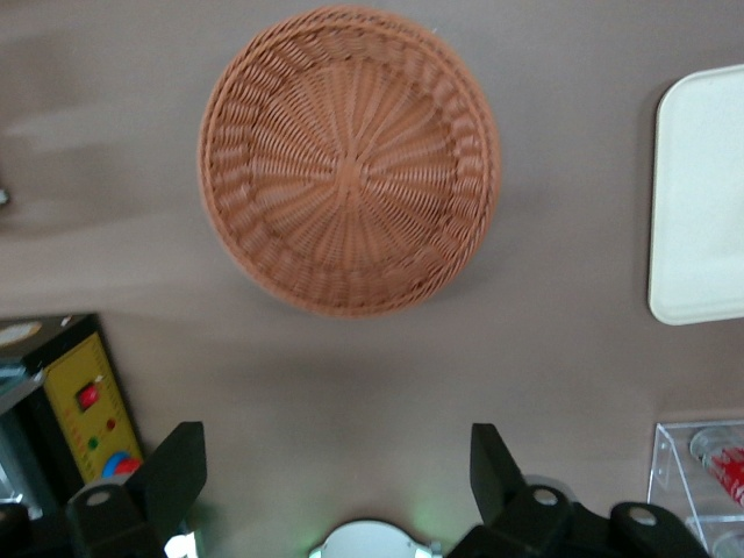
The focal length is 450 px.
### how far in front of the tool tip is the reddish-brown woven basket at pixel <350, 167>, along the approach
Around 33.4 cm

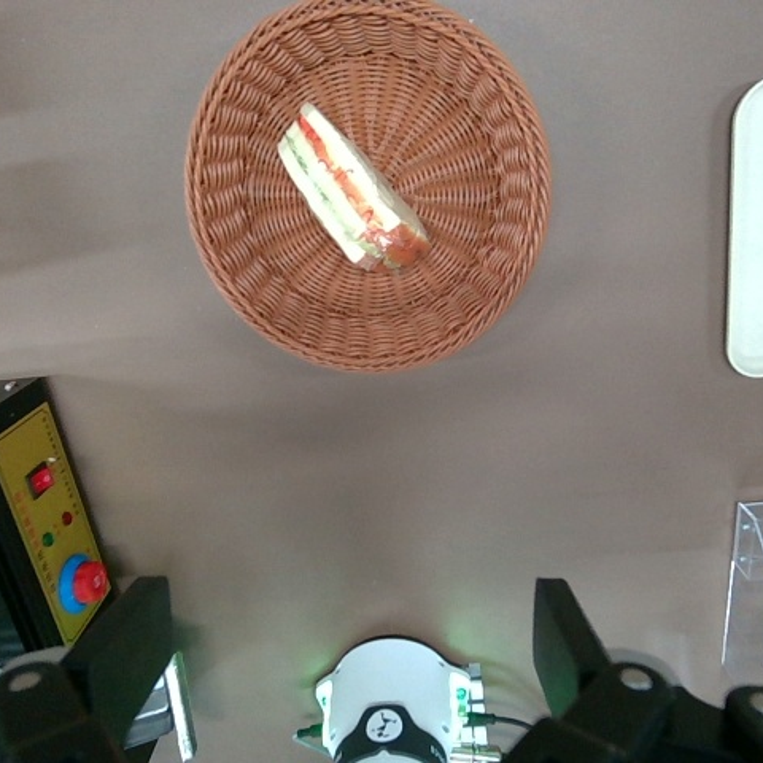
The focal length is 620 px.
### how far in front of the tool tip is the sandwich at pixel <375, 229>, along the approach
Around 29.4 cm

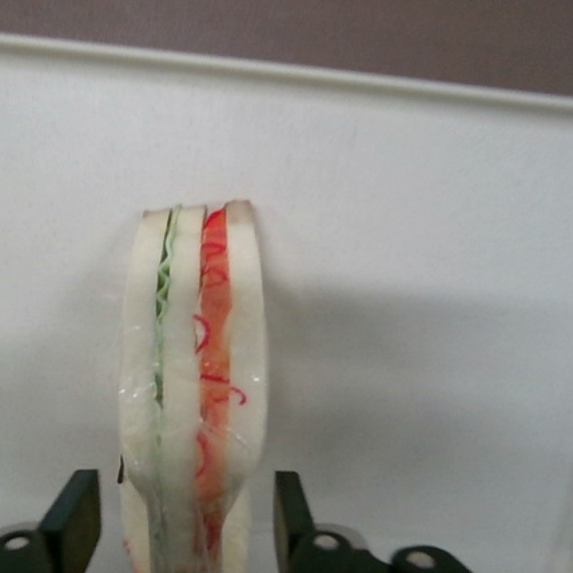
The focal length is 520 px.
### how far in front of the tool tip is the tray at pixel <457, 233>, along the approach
Around 7.2 cm

